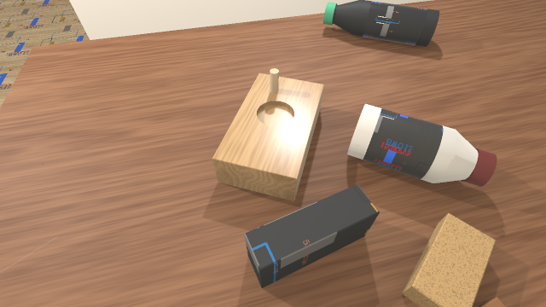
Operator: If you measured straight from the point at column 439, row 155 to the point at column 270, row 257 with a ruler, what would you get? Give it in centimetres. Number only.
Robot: 15.7
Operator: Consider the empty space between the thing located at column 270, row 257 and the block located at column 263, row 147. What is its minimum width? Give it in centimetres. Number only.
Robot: 2.7
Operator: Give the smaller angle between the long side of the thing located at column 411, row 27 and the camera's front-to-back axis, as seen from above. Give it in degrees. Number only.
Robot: 72
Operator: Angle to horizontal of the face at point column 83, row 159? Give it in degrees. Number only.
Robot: 0
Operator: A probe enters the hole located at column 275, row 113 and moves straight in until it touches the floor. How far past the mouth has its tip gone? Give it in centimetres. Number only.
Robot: 0.5
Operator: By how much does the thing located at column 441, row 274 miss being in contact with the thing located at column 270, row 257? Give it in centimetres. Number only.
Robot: 4.0
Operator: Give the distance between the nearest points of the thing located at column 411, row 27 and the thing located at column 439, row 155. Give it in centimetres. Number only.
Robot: 18.5
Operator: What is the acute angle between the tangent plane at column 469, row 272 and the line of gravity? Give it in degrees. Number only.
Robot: 90
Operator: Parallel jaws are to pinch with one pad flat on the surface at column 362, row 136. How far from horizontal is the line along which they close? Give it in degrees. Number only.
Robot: 34
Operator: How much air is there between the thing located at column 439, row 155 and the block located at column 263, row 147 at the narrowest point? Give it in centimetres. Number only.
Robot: 3.6
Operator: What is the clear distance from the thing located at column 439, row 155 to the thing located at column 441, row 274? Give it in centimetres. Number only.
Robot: 2.9
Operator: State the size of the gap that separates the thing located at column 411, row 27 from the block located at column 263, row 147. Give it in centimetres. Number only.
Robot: 16.4
